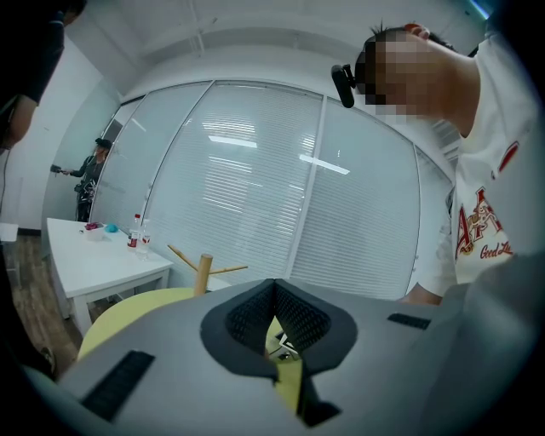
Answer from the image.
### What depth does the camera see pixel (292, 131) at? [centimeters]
approximately 82.7 centimeters

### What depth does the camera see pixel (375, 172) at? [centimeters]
approximately 80.4 centimeters

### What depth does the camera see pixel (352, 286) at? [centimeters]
approximately 71.8 centimeters

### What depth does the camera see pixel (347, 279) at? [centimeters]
approximately 72.3 centimeters

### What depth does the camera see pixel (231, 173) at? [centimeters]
approximately 78.3 centimeters

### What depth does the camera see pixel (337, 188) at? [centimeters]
approximately 78.3 centimeters

